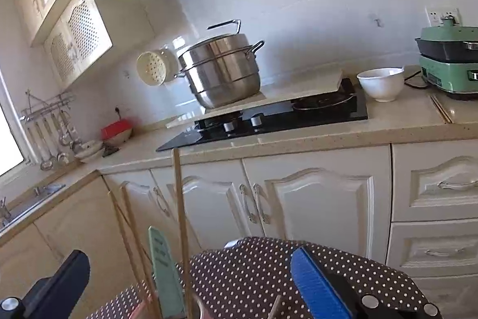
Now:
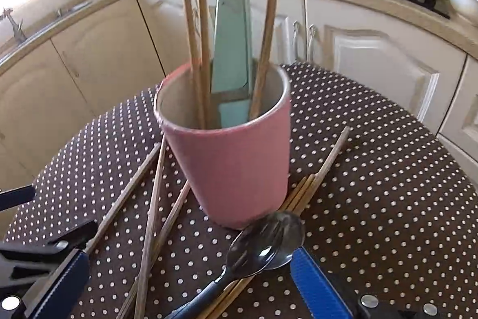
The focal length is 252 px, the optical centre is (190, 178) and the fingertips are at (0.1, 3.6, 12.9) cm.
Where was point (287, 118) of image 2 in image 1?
out of view
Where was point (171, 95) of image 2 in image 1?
out of view
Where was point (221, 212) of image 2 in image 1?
out of view
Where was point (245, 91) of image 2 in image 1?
[183, 314]
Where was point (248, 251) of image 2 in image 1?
out of view
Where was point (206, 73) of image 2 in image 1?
[156, 306]
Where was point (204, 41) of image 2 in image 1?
[150, 286]
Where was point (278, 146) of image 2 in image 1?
out of view
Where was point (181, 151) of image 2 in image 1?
out of view
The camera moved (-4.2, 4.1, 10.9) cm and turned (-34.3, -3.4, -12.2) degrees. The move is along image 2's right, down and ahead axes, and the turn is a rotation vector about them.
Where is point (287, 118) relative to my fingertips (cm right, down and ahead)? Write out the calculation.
In image 1: out of view, so can't triangulate
Estimated depth ≈ 13.2 cm
Right of the camera ≈ 5.5 cm
Down from the camera ≈ -3.4 cm
Offset = (right, down, depth) − fingertips = (5.5, -3.4, 13.2) − (0.1, 3.6, 12.9) = (5.4, -7.0, 0.3) cm
Between the fingers? no
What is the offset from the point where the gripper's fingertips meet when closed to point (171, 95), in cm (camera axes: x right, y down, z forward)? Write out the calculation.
In image 1: out of view, so can't triangulate
Estimated depth ≈ 15.9 cm
Right of the camera ≈ -1.2 cm
Down from the camera ≈ -5.5 cm
Offset = (right, down, depth) − fingertips = (-1.2, -5.5, 15.9) − (0.1, 3.6, 12.9) = (-1.3, -9.1, 3.0) cm
Between the fingers? no
